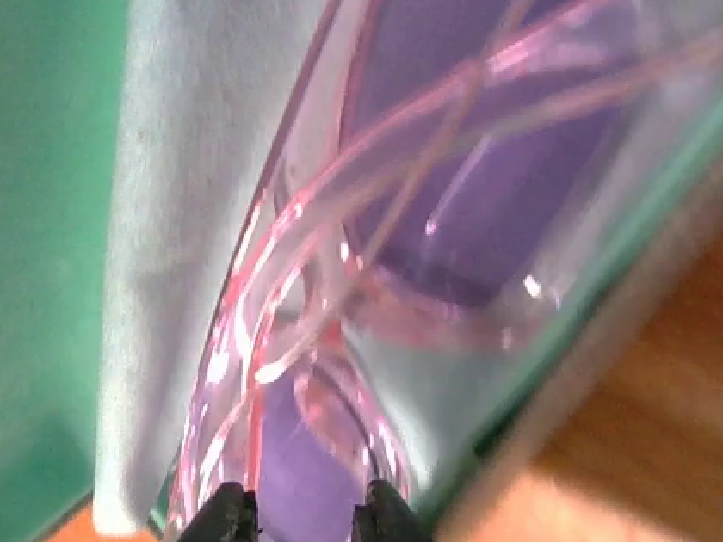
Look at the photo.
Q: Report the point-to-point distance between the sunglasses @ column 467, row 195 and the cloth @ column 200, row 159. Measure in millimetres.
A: The distance separating the sunglasses @ column 467, row 195 and the cloth @ column 200, row 159 is roughly 42 mm.
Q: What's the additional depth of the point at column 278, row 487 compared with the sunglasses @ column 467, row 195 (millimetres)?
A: The offset in depth of the point at column 278, row 487 relative to the sunglasses @ column 467, row 195 is 34 mm.
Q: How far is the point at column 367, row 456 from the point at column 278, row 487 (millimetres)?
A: The vector from the point at column 367, row 456 to the point at column 278, row 487 has a length of 23 mm.
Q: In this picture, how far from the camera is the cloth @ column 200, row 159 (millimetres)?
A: As far as I can tell, the cloth @ column 200, row 159 is 102 mm from the camera.
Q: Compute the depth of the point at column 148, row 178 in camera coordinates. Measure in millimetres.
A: From the viewpoint of this photo, the point at column 148, row 178 is 105 mm away.
